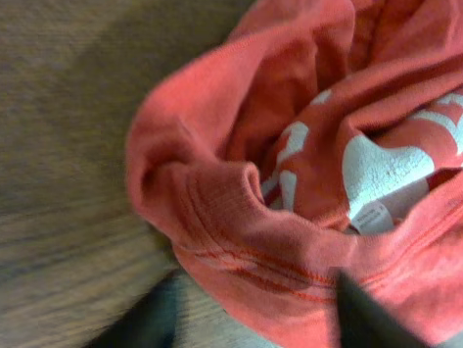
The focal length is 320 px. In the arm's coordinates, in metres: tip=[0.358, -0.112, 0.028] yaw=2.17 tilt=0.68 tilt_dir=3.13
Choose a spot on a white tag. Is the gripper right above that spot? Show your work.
White tag: at (371, 222)
Going straight down, the gripper lands at: (241, 276)
Offset right in the image ≈ 0.065 m
Offset up in the image ≈ 0.016 m
Image right, in the arm's axes = (cos(yaw), sin(yaw)) = (cos(2.17), sin(2.17)) = (-0.564, 0.826)
Image up, in the arm's axes = (-sin(yaw), cos(yaw)) = (-0.826, -0.564)
Move = offset right · image right + offset up · image up = 0.065 · (-0.564, 0.826) + 0.016 · (-0.826, -0.564) = (-0.050, 0.045) m
Target = tip + move = (0.358, -0.112) + (-0.050, 0.045) = (0.308, -0.067) m
Length of the move = √((-0.050)² + 0.045²) = 0.067 m
Lined up (within 0.02 m)? 0.067 ≥ 0.02, so no
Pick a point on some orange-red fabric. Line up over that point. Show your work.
Orange-red fabric: at (362, 93)
Going straight down, the gripper lands at: (241, 276)
Offset right in the image ≈ 0.054 m
Offset up in the image ≈ 0.070 m
Image right, in the arm's axes = (cos(yaw), sin(yaw)) = (cos(2.17), sin(2.17)) = (-0.564, 0.826)
Image up, in the arm's axes = (-sin(yaw), cos(yaw)) = (-0.826, -0.564)
Move = offset right · image right + offset up · image up = 0.054 · (-0.564, 0.826) + 0.070 · (-0.826, -0.564) = (-0.088, 0.005) m
Target = tip + move = (0.358, -0.112) + (-0.088, 0.005) = (0.270, -0.107) m
Length of the move = √((-0.088)² + 0.005²) = 0.088 m
Lined up to begin with (within 0.02 m)? 0.088 ≥ 0.02, so no
